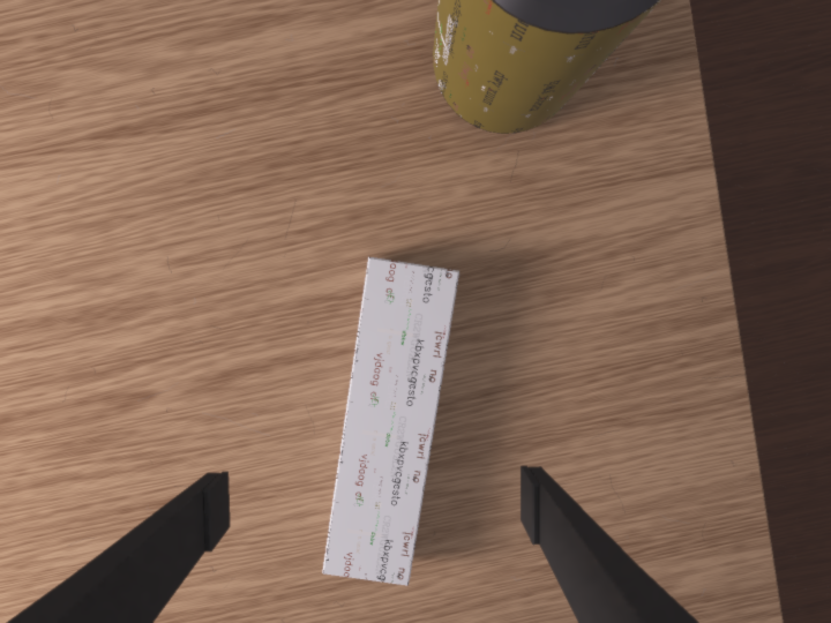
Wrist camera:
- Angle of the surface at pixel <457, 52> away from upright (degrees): 0
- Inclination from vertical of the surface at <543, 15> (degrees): 45
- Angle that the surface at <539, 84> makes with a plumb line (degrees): 0
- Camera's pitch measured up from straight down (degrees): 5
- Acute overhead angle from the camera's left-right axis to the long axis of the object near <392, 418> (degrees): 81
